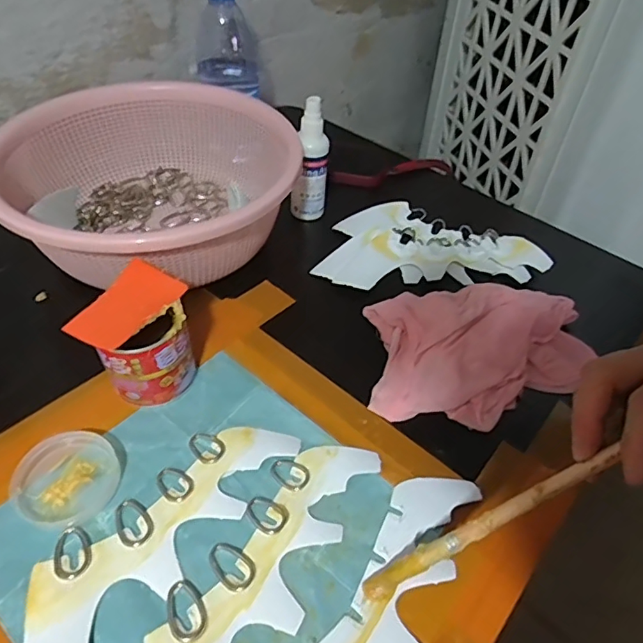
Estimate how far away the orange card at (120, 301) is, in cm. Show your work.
Edges: (88, 345), (163, 272)
Actual size: about 7.7 cm
Apparent size = sqrt((163 - 88)^2 + (345 - 272)^2) = 105 px
Focal length: about 510 px
Depth = focal length * actual size / apparent size = 510 * 7.7 / 105 = 37.4 cm
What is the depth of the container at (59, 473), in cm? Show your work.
Edges: (10, 479), (121, 479)
Actual size: about 7.6 cm
Apparent size = 121 - 10 = 111 px
Depth = focal length * actual size / apparent size = 510 * 7.6 / 111 = 34.9 cm
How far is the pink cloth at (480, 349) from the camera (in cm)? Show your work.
Edges: (383, 369), (596, 356)
Actual size: about 18.2 cm
Apparent size = sqrt((596 - 383)^2 + (369 - 356)^2) = 213 px
Depth = focal length * actual size / apparent size = 510 * 18.2 / 213 = 43.6 cm
